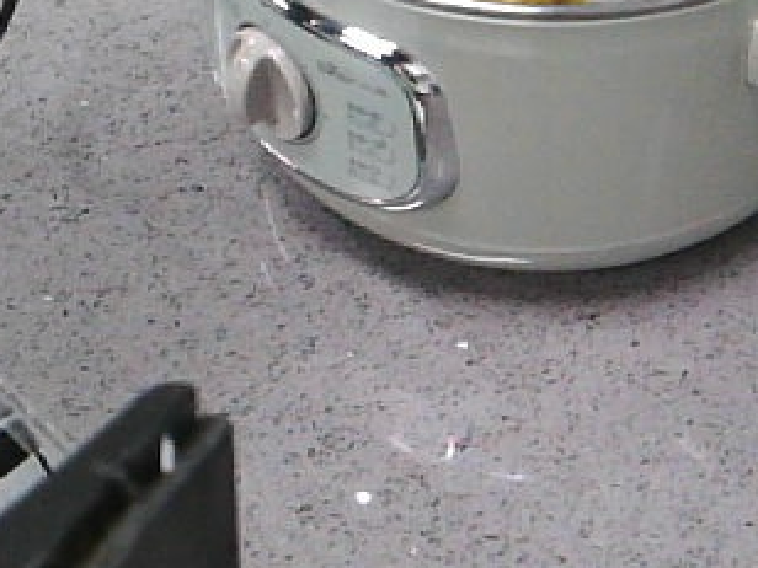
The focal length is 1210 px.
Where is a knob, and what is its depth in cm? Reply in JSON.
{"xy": [267, 89], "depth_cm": 38.2}
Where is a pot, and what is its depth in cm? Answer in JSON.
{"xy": [601, 109], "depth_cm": 35.7}
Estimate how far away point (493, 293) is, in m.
0.43
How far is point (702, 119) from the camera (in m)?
0.37
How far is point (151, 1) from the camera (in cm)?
54.5
